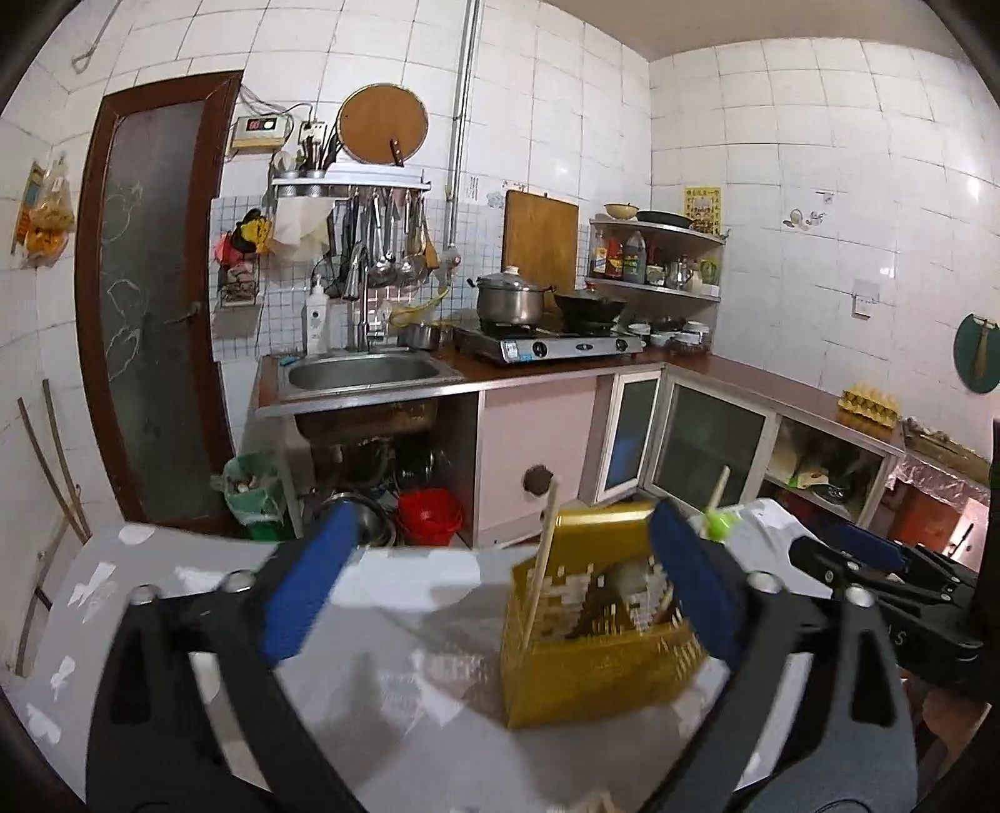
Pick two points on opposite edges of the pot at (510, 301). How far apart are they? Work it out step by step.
Real size ≈ 19.7 cm
Opposite edges: (508, 324), (511, 269)
Size in pixels = √((511 − 508)² + (324 − 269)²) = 55 px
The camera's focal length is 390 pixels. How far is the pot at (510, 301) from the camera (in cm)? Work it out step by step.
Depth = focal length × real size ÷ size in pixels = 390 × 19.7 ÷ 55 = 139.7 cm
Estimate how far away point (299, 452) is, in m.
1.393
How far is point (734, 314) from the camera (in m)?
1.760
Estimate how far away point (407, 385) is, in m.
1.001
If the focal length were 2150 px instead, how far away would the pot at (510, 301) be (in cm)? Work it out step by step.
Depth = focal length × real size ÷ size in pixels = 2150 × 19.7 ÷ 55 = 770.1 cm
